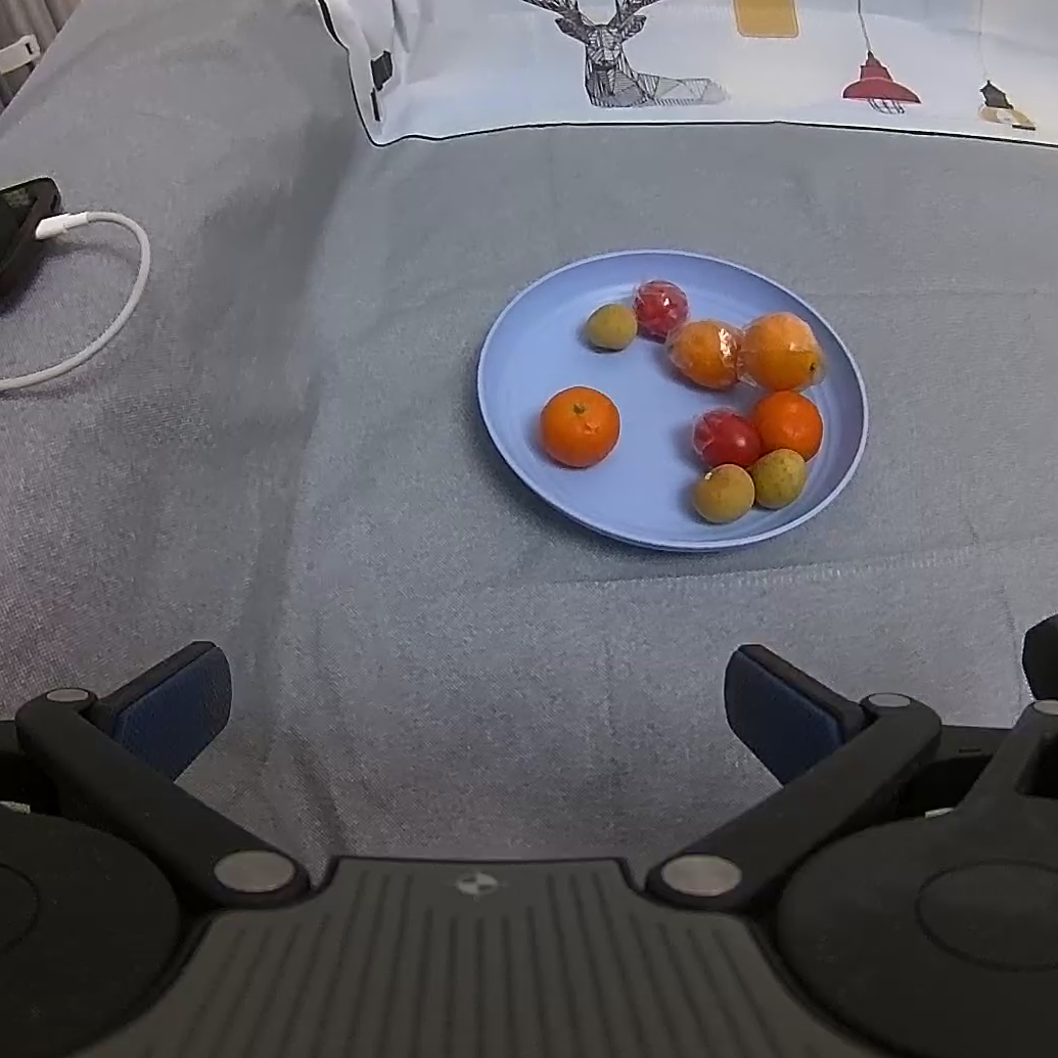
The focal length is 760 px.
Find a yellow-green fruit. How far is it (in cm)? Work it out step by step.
Location: (723, 492)
Edges: (699, 512), (750, 476)
Size in pixels = √((750 − 699)² + (512 − 476)²) = 62 px
True size ≈ 2.9 cm
Distance = focal length × true size ÷ size in pixels = 760 × 2.9 ÷ 62 = 35.5 cm
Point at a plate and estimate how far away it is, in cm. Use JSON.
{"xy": [633, 497], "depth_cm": 35.6}
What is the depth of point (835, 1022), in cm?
4.0
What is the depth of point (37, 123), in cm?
32.2
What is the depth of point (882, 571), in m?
0.321
